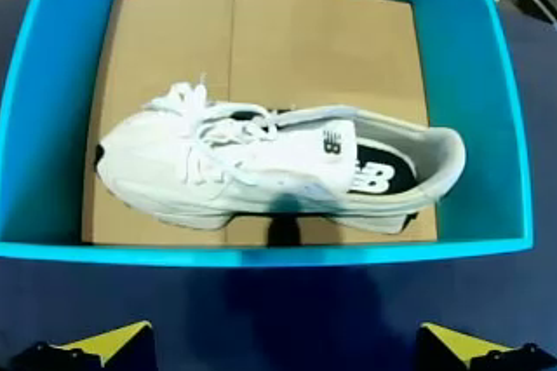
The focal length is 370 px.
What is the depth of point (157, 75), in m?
0.341
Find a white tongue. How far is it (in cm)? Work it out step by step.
Location: (315, 150)
Edge pixels: (273, 140), (356, 161)
Size in pixels = √((356 - 273)² + (161 - 140)²) = 86 px
True size ≈ 5.8 cm
Depth = focal length × true size / size in pixels = 370 × 5.8 / 86 = 25.0 cm
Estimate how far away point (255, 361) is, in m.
0.322
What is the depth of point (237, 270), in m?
0.331
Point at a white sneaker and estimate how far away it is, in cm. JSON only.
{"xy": [195, 161], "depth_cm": 25.0}
